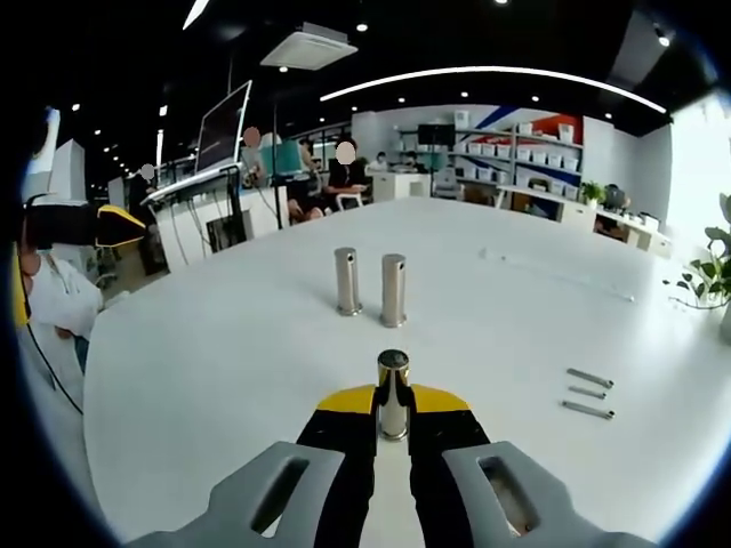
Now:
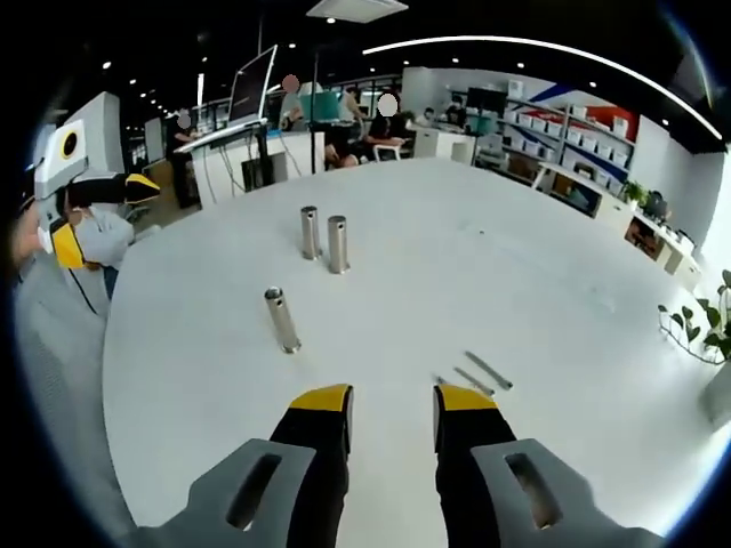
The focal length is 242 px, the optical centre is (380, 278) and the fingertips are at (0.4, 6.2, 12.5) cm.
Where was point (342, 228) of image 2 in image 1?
[401, 269]
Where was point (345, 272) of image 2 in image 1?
[402, 324]
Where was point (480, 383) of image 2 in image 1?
[593, 392]
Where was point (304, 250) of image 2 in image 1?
[339, 304]
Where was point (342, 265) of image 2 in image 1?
[398, 316]
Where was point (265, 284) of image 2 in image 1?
[309, 347]
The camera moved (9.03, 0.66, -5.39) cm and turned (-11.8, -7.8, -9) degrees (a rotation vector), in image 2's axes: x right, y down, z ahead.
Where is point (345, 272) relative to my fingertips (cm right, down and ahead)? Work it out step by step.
In image 1: (402, 324)
Lens distortion: small
Without the rotation = (402, 324) rotated by (11.8, 7.8, 9) degrees = (431, 280)
Parallax in x = 431 − 345 = 86 px
Pixels from centre = 431 − 380 = 51 px
Depth = (focal length × move right − pixels from centre × move ahead) ÷ parallax = (242 × 9.03 − 51 × (-5.39)) ÷ 86 = (2185.26 − (-274.89)) ÷ 86 = 2460.15 ÷ 86 = 28.6 cm
Right of the camera = (x − centre x) × depth ÷ focal length = (345 − 380) × 28.6 ÷ 242 = -4.1 cm
Down from the camera = (y − centre y) × depth ÷ focal length = (272 − 278) × 28.6 ÷ 242 = -0.7 cm
Offset = (right, down, depth) − fingertips = (-4.1, -0.7, 28.6) − (0.4, 6.2, 12.5) = (-4.5, -6.9, 16.1) cm
If I closed now, would that point be between the fingertips? no
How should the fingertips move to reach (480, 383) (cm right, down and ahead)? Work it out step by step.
In image 1: (593, 392)
Lens distortion: too large to triangulate
Depth ≈ 17.4 cm
Right of the camera ≈ 8.2 cm
Down from the camera ≈ 8.7 cm
Offset = (right, down, depth) − fingertips = (8.2, 8.7, 17.4) − (0.4, 6.2, 12.5) = (7.8, 2.5, 4.9) cm
If I closed now, would that point be between the fingertips? no
